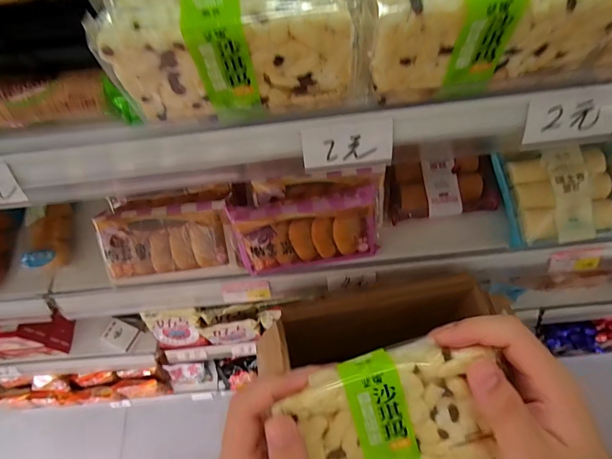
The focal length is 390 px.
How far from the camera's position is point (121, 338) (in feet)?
2.939

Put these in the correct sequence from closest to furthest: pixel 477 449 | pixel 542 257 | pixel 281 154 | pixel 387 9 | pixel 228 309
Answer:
pixel 387 9, pixel 477 449, pixel 281 154, pixel 542 257, pixel 228 309

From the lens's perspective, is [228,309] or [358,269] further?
[228,309]

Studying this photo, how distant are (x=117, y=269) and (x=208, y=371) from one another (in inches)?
35.65

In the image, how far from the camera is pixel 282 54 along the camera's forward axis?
0.796 feet

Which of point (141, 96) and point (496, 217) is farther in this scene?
point (496, 217)

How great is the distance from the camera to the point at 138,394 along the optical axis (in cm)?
122.3

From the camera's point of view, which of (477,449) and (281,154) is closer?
(477,449)

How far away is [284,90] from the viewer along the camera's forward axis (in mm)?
272

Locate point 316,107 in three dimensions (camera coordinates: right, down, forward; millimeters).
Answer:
(8, -90, 285)

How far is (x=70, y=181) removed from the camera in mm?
318

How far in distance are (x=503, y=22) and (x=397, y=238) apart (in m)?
0.352

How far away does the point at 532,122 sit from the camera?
29.6cm

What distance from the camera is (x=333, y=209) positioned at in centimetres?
49.0

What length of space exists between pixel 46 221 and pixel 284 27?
51.5 centimetres

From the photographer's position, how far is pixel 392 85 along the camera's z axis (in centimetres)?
26.8

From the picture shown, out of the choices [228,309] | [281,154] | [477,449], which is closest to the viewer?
[477,449]

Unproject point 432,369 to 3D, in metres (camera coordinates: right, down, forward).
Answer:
(0.080, 0.089, 0.245)

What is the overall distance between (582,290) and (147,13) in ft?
3.422

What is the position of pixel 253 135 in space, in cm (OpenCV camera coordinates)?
(-3.8, -6.9, 28.5)

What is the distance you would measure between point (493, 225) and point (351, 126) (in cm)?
33.8

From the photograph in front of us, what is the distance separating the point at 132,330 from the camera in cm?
90.6

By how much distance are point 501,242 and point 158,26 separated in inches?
18.85
